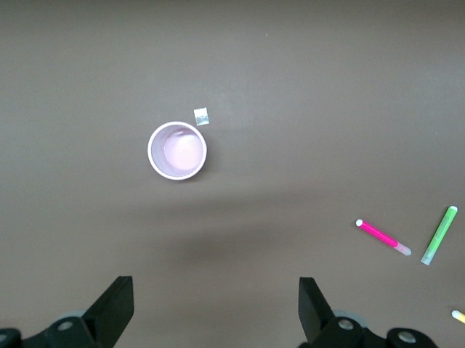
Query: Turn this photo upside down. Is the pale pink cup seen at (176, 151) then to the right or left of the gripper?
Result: right
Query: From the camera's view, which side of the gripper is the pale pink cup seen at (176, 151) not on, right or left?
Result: right
